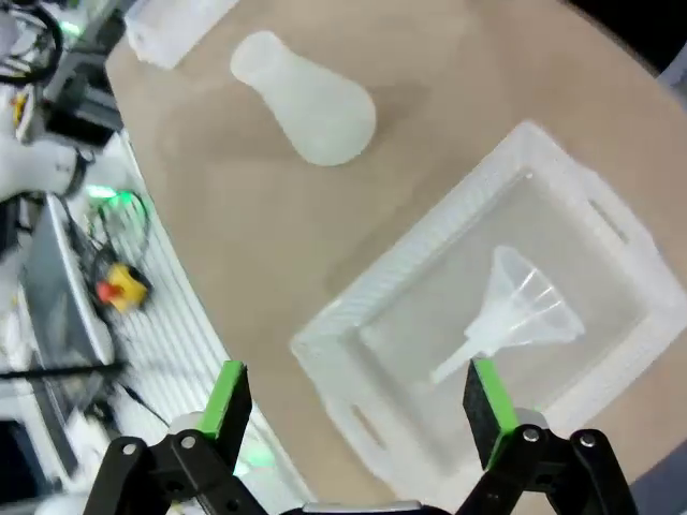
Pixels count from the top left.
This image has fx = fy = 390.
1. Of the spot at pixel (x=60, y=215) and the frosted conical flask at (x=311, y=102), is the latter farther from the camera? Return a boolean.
False
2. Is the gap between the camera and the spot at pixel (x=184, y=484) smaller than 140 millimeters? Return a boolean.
True
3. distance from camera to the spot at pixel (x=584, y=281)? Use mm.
317
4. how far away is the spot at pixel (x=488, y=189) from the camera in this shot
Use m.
0.335
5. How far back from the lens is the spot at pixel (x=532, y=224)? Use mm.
342
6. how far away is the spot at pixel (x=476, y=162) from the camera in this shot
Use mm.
370
